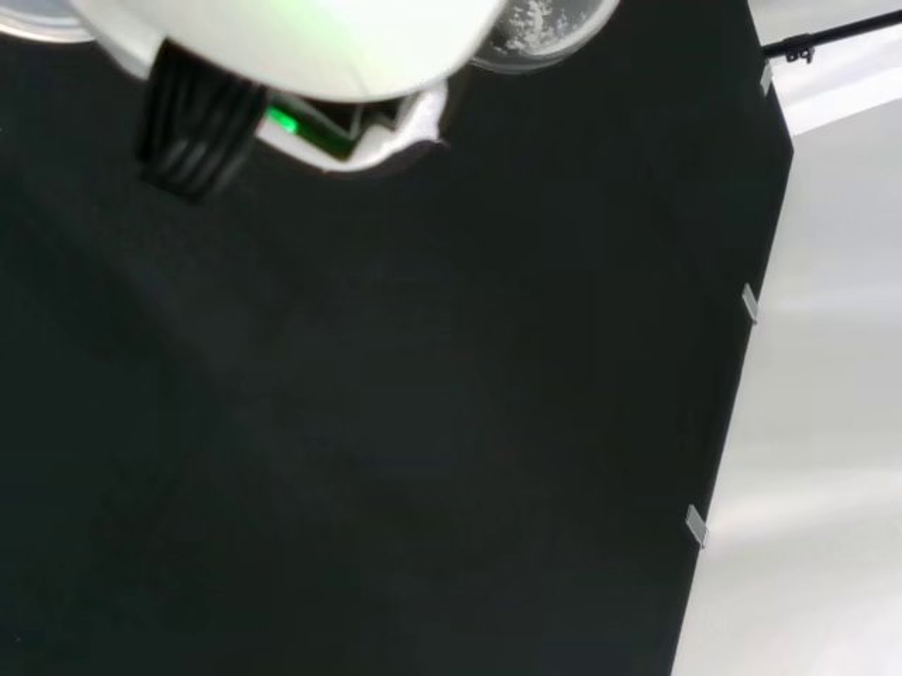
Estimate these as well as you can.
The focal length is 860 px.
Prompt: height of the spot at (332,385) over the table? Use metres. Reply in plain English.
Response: The spot at (332,385) is 0.000 m above the table.

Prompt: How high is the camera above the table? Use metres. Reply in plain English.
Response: The lens's height over the table is 0.301 m.

